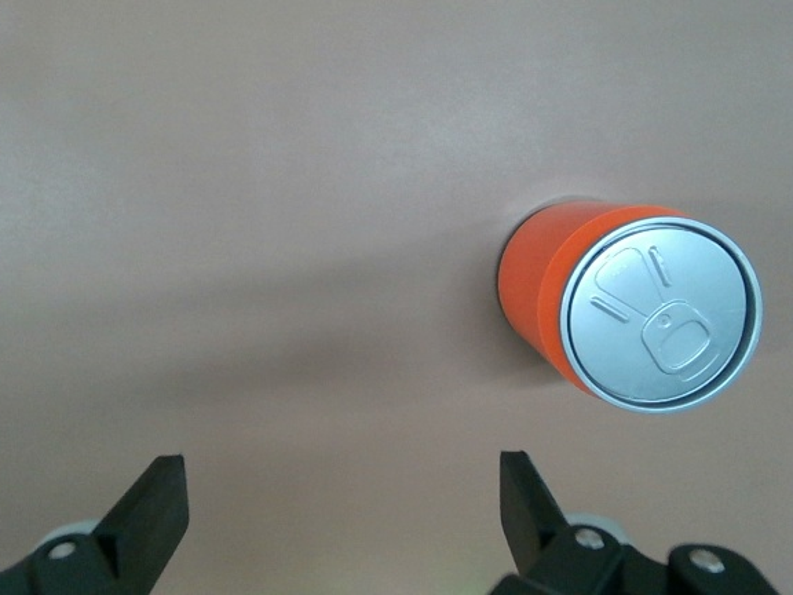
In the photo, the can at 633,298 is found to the right of the gripper.
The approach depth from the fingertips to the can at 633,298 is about 27 centimeters.
